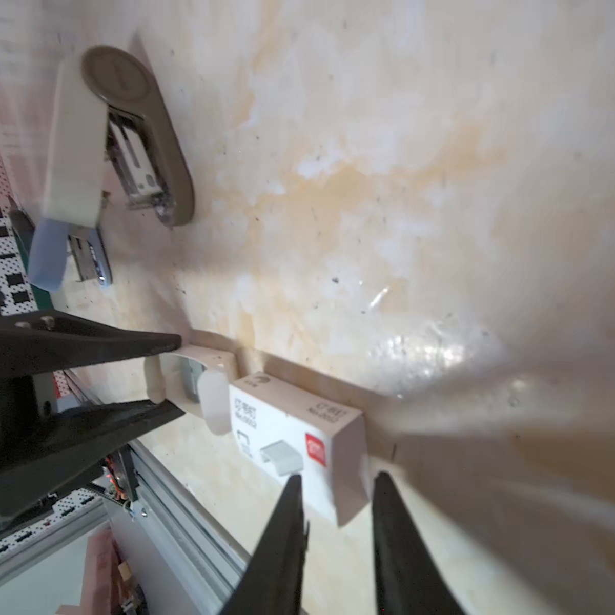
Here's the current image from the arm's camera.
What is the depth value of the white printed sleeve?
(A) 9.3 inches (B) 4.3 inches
B
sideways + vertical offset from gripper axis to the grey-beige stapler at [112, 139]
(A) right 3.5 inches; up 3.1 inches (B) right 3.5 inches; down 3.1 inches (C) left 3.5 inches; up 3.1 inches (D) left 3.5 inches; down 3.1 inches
C
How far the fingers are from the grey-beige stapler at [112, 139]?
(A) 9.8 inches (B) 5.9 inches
B
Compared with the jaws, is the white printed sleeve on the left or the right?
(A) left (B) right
A
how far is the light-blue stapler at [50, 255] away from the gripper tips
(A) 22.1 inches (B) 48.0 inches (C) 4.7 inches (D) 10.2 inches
D
